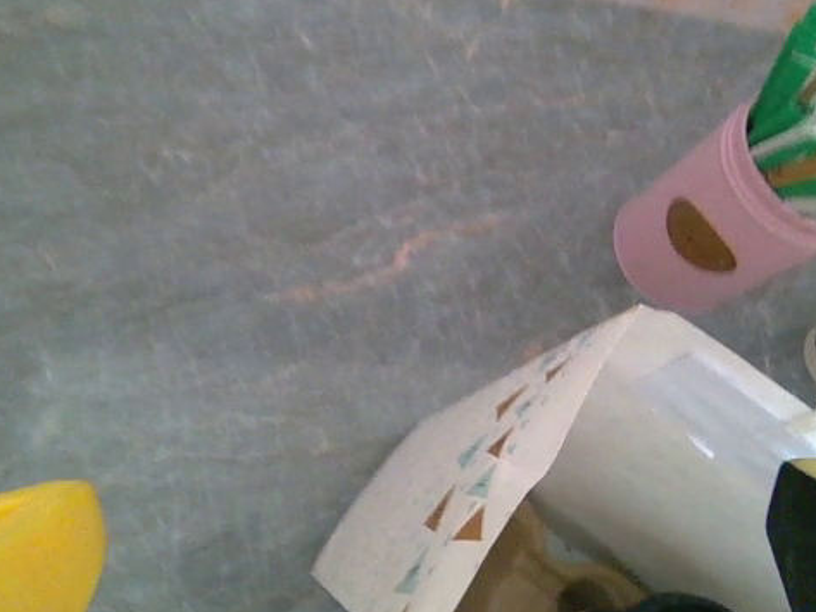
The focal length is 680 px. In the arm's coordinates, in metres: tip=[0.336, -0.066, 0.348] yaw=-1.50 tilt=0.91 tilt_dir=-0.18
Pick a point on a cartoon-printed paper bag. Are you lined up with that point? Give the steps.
Cartoon-printed paper bag: pixel (646, 437)
Where the gripper would land, going straight down: (266, 538)
Offset right in the picture ~ 0.127 m
Offset up in the picture ~ 0.032 m
Picture right, in the arm's axes = (cos(yaw), sin(yaw)) = (cos(-1.50), sin(-1.50)) = (0.071, -0.997)
Picture up, in the arm's axes = (-sin(yaw), cos(yaw)) = (0.997, 0.071)
Move = offset right * picture right + offset up * picture up = 0.127 * (0.071, -0.997) + 0.032 * (0.997, 0.071) = (0.041, -0.124) m
Target = tip + move = (0.336, -0.066) + (0.041, -0.124) = (0.377, -0.190) m
Distance to move = sqrt(0.041**2 + (-0.124)**2) = 0.131 m
Lined up (within 0.02 m)? 0.131 >= 0.02, so no
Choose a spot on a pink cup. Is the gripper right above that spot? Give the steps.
Pink cup: pixel (715, 181)
Where the gripper would land, going straight down: (266, 538)
Offset right in the picture ~ 0.244 m
Offset up in the picture ~ 0.197 m
Picture right, in the arm's axes = (cos(yaw), sin(yaw)) = (cos(-1.50), sin(-1.50)) = (0.071, -0.997)
Picture up, in the arm's axes = (-sin(yaw), cos(yaw)) = (0.997, 0.071)
Move = offset right * picture right + offset up * picture up = 0.244 * (0.071, -0.997) + 0.197 * (0.997, 0.071) = (0.214, -0.229) m
Target = tip + move = (0.336, -0.066) + (0.214, -0.229) = (0.550, -0.295) m
Distance to move = sqrt(0.214**2 + (-0.229)**2) = 0.313 m
Lined up (within 0.02 m)? 0.313 >= 0.02, so no
